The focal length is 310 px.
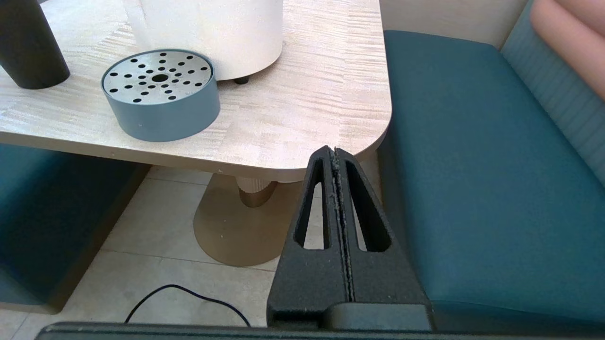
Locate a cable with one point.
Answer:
(199, 296)

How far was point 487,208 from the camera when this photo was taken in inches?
25.82

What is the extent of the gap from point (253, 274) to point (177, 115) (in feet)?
2.328

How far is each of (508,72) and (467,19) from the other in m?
0.397

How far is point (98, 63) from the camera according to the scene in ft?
1.484

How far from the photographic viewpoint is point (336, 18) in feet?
1.926

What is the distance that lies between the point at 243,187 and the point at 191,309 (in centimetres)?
39.8

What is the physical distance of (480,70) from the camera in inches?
41.96

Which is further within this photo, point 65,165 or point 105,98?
point 65,165

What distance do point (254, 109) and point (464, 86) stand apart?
0.868m

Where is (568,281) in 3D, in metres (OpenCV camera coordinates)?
(0.490, 0.201, 0.556)

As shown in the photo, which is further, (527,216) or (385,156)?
(385,156)

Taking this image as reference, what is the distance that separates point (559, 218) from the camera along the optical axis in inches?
25.54

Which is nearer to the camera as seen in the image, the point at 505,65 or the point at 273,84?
the point at 273,84

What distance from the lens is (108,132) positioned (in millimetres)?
340

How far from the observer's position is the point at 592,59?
32.59 inches

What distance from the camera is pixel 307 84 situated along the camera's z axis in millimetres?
421

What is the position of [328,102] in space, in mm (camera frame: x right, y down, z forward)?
(33, -90, 392)

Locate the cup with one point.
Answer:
(30, 45)
